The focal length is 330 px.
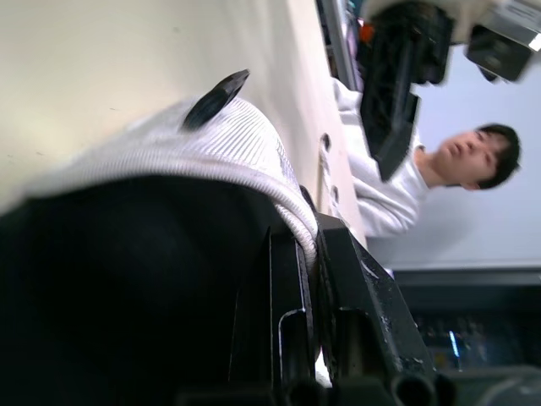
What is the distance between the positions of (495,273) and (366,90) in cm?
90.8

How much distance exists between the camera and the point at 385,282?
0.069 m

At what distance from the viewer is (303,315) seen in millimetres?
61

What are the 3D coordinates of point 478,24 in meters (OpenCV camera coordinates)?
(0.122, -0.106, 0.192)

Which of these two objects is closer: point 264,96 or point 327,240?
point 327,240

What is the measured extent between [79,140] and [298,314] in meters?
0.089

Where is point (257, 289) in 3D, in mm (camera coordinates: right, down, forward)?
(-3, 17, 66)

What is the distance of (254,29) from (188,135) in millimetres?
208

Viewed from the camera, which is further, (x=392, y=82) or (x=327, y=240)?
(x=392, y=82)

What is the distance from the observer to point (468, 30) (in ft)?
0.643

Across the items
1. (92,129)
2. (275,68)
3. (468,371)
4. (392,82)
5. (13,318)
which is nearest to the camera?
(468,371)

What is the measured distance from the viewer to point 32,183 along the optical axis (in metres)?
0.090

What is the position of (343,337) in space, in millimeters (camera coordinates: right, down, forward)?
(14, 25, 62)

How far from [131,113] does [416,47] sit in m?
0.165

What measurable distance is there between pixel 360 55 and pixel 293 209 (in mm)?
168

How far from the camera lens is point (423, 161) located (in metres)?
0.928

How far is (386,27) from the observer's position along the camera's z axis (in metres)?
0.192

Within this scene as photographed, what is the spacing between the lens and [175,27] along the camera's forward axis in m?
0.164

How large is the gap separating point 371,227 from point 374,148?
754 millimetres

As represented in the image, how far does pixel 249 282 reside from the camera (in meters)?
0.068

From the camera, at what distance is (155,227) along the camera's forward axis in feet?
0.287

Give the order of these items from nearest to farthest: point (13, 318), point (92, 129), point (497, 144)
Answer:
1. point (13, 318)
2. point (92, 129)
3. point (497, 144)

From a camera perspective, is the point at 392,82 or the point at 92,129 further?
the point at 392,82
